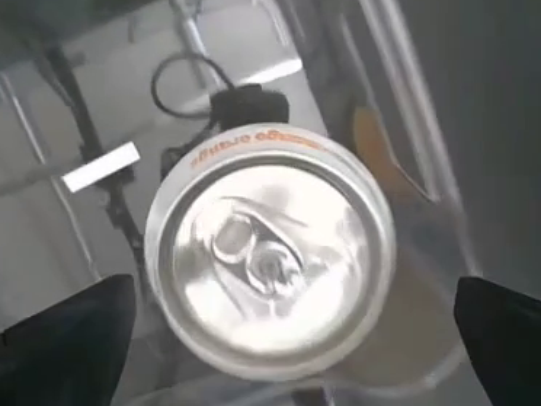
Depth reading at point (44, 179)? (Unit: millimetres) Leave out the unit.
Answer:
222
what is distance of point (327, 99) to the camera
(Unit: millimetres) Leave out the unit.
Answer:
219
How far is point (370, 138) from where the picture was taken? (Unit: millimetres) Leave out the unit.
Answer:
223
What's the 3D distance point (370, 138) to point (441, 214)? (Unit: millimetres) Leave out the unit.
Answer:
51
